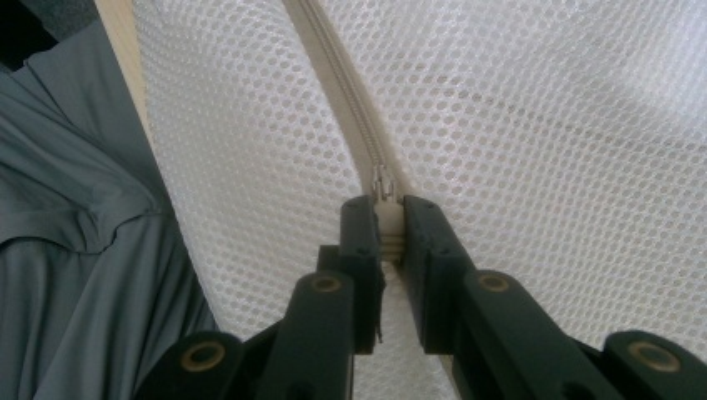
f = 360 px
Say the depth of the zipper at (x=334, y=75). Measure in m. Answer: 0.115 metres
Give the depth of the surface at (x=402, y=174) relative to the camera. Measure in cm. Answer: 11.3 centimetres
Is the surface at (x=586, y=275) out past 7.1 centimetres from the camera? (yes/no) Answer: yes
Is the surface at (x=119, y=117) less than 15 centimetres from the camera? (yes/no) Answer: no
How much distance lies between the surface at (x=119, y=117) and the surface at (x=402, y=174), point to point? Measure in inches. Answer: 9.0 inches
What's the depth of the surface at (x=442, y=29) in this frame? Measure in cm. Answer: 12.7 centimetres
